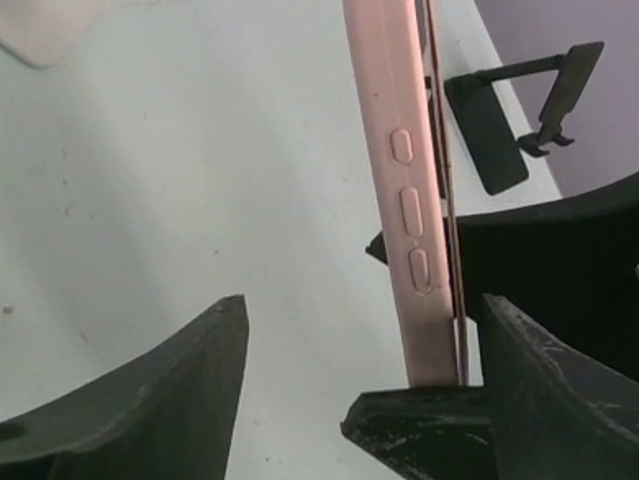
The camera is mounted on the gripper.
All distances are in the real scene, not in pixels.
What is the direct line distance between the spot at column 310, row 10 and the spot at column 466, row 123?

0.176 m

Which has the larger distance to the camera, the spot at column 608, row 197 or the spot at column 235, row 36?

the spot at column 235, row 36

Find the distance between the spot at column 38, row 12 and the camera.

0.355 m

